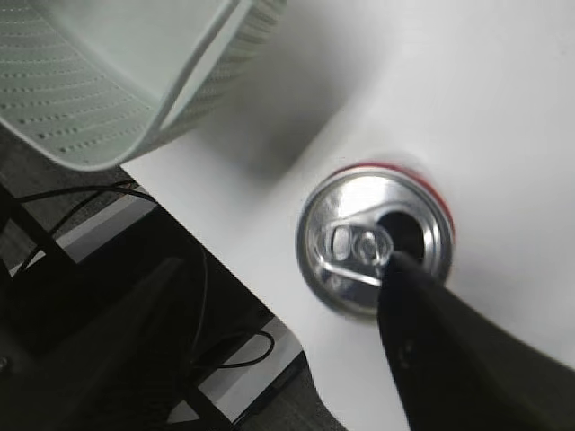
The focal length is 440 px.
distance from camera to the surface at (354, 396): 0.330 m
the surface at (29, 21) depth estimate: 0.309 m
more distant: the surface at (48, 252) or the surface at (305, 93): the surface at (48, 252)
depth reading for the surface at (547, 255): 0.282 m
the surface at (454, 259) distance to camera: 0.298 m
the surface at (305, 93) ↔ the surface at (48, 252) distance: 0.358 m
